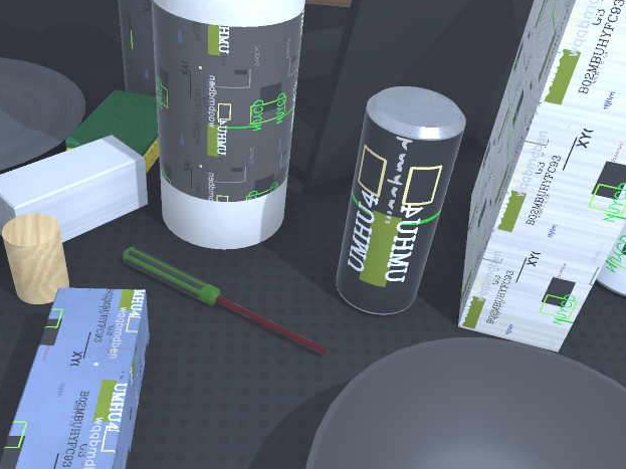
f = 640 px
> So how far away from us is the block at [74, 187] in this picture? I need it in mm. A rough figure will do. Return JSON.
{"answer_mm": 409}
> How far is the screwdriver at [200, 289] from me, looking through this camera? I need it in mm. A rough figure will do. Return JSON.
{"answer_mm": 390}
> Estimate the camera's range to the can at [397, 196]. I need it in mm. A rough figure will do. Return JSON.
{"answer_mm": 344}
